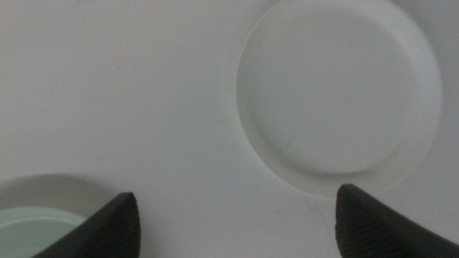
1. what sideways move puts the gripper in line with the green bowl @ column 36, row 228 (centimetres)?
That's 15.4 cm to the left.
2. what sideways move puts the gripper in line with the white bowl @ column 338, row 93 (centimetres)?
That's 9.4 cm to the right.
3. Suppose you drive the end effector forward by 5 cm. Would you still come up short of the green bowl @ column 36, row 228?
yes
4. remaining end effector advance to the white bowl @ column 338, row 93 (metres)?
0.185 m forward.
